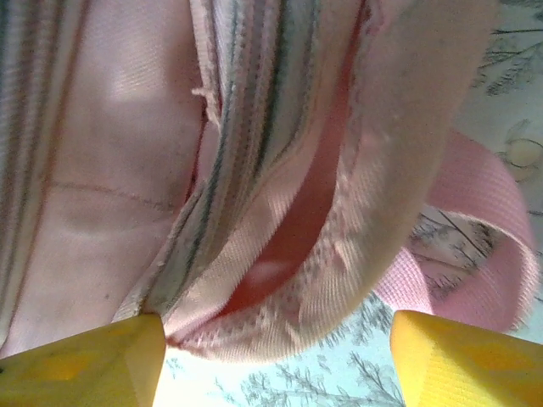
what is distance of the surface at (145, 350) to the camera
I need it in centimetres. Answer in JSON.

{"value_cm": 8.2}

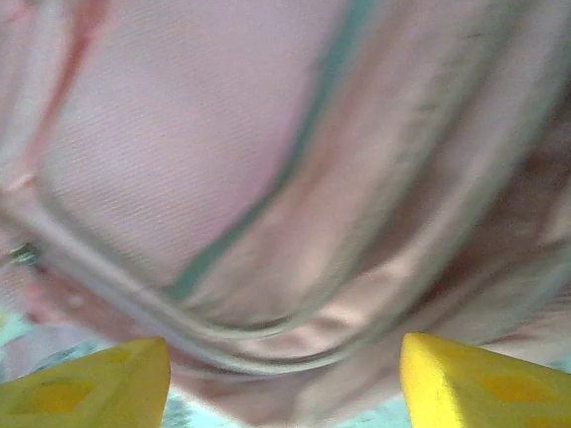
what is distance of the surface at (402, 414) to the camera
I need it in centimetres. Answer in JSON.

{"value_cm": 19.3}

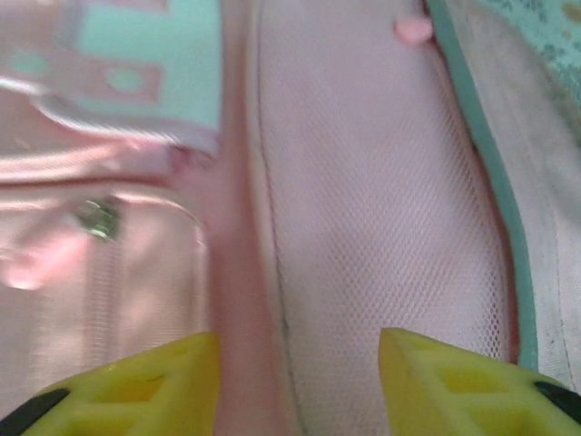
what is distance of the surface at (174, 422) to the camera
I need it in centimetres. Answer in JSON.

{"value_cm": 6.3}

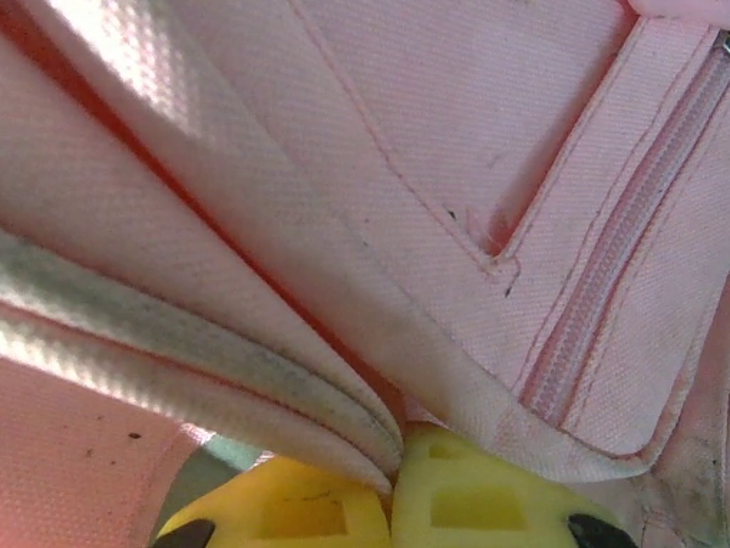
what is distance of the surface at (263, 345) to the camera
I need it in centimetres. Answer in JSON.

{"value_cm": 7.0}

